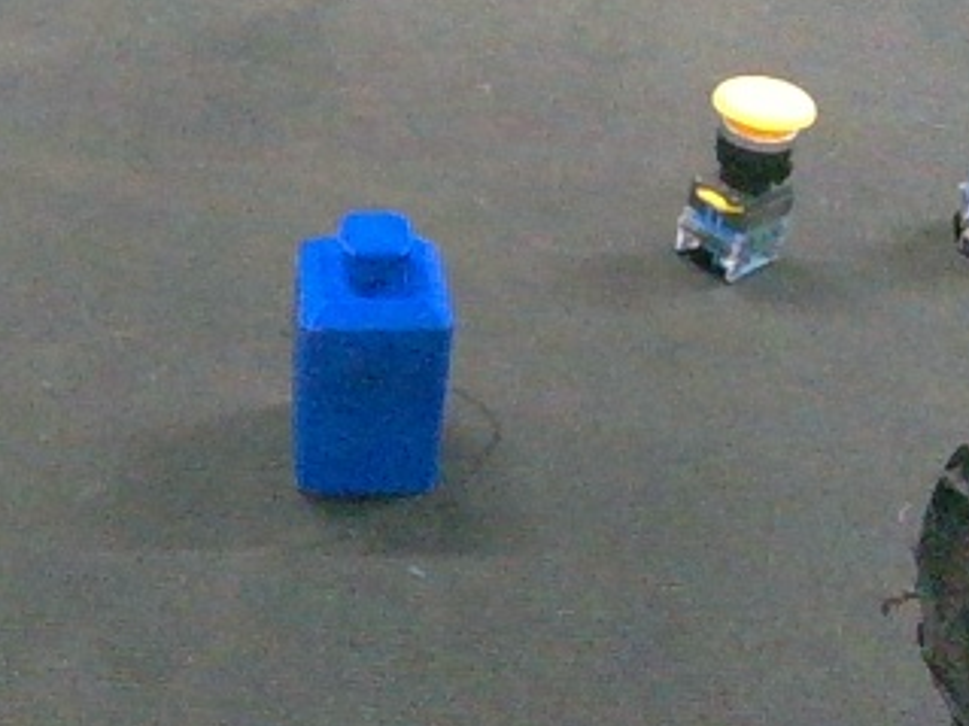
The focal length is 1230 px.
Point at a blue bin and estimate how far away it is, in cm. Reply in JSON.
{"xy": [372, 293], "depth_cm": 37.6}
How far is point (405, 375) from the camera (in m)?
0.378
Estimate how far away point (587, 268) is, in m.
0.522
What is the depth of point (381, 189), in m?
0.576
